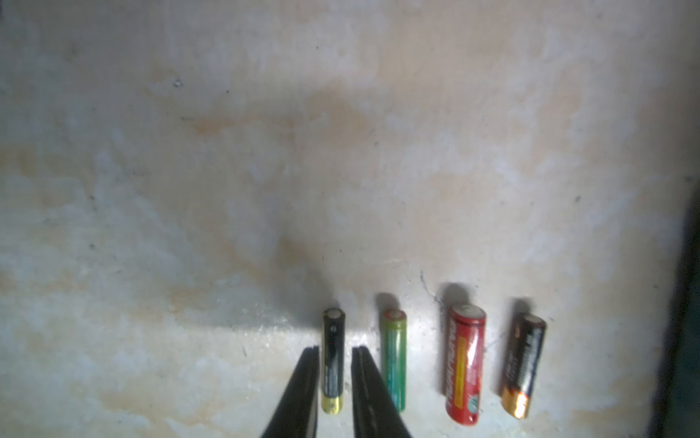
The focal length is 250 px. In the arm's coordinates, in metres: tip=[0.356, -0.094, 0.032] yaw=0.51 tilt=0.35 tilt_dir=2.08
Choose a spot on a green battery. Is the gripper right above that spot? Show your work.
Green battery: pixel (395, 327)
Going straight down, the gripper lands at: (341, 343)
Gap right in the image ≈ 0.022 m
Gap up in the image ≈ 0.007 m
Image right, in the arm's axes = (cos(yaw), sin(yaw)) = (cos(0.51), sin(0.51)) = (0.873, 0.488)
Image up, in the arm's axes = (-sin(yaw), cos(yaw)) = (-0.488, 0.873)
Move = gap right × image right + gap up × image up = 0.022 × (0.873, 0.488) + 0.007 × (-0.488, 0.873) = (0.016, 0.017) m
New position = tip + move = (0.356, -0.094) + (0.016, 0.017) = (0.372, -0.077) m
Length of the move = √(0.016² + 0.017²) = 0.023 m
Lined up (within 0.02 m)? 0.023 ≥ 0.02, so no
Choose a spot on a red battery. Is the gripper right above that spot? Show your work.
Red battery: pixel (467, 317)
Going straight down, the gripper lands at: (341, 343)
Gap right in the image ≈ 0.052 m
Gap up in the image ≈ 0.012 m
Image right, in the arm's axes = (cos(yaw), sin(yaw)) = (cos(0.51), sin(0.51)) = (0.873, 0.488)
Image up, in the arm's axes = (-sin(yaw), cos(yaw)) = (-0.488, 0.873)
Move = gap right × image right + gap up × image up = 0.052 × (0.873, 0.488) + 0.012 × (-0.488, 0.873) = (0.040, 0.036) m
New position = tip + move = (0.356, -0.094) + (0.040, 0.036) = (0.396, -0.058) m
Length of the move = √(0.040² + 0.036²) = 0.054 m
Lined up (within 0.02 m)? 0.054 ≥ 0.02, so no
